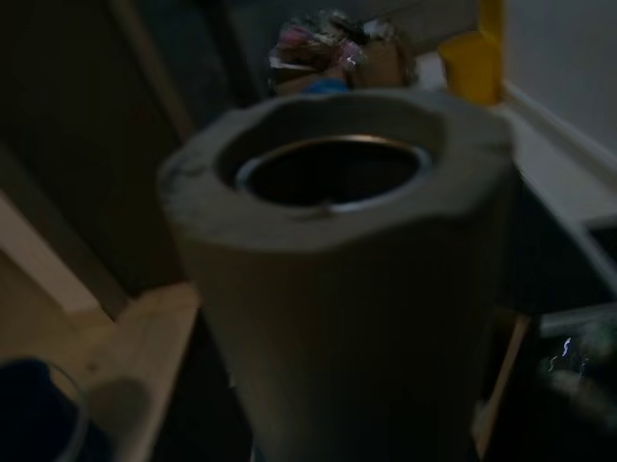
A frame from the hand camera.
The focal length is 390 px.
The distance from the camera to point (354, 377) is 0.062 m.
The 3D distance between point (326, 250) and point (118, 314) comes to 1.268 m.
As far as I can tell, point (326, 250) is 0.051 m from the camera.
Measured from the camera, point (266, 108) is 0.087 m away.
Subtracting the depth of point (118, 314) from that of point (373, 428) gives -1.071 m.
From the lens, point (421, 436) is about 0.076 m away.
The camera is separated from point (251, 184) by 0.080 m.
